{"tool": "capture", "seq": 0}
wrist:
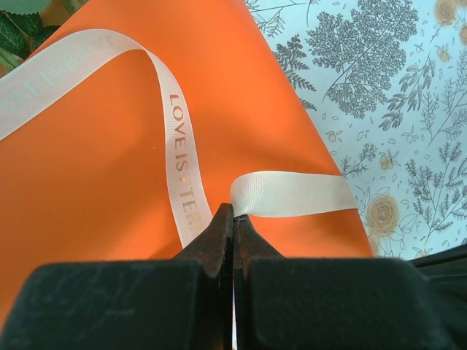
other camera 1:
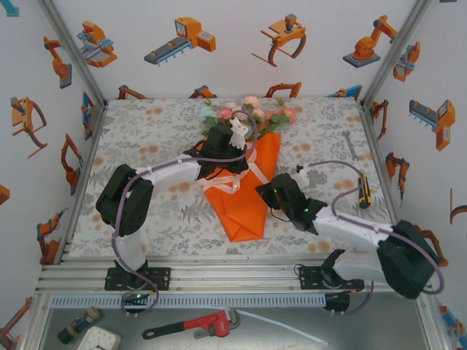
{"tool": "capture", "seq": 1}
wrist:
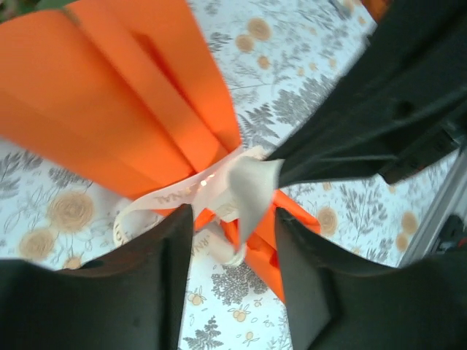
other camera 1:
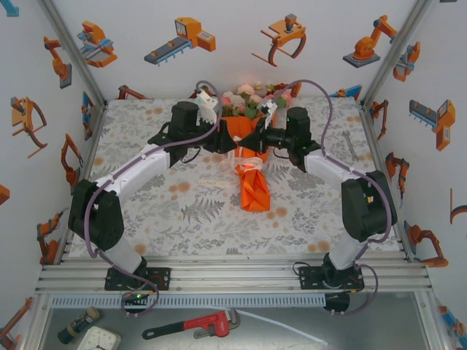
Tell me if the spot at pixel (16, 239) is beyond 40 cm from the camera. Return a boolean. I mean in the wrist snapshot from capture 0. false
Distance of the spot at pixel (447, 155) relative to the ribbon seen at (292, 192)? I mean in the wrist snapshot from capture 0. about 24.5 cm
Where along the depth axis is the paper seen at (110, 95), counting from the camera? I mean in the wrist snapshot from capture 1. about 22.4 cm
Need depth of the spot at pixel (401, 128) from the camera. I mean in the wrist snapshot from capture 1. about 14.4 cm
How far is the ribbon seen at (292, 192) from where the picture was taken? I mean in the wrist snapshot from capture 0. about 17.0 cm
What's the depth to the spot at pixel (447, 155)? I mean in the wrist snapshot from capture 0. about 30.8 cm
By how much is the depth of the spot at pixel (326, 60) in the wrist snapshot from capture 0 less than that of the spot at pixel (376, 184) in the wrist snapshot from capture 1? 20.2 cm
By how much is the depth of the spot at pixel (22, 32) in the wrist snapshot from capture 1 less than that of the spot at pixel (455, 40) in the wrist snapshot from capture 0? 11.3 cm
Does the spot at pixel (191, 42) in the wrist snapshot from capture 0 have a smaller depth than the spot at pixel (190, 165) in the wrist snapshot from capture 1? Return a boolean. true
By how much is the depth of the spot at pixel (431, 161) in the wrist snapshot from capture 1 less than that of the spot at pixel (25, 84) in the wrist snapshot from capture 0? 3.6 cm
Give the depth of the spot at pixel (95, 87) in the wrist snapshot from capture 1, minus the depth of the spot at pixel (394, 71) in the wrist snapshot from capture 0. -7.5 cm
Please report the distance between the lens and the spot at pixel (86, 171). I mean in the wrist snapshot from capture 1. about 25.9 cm
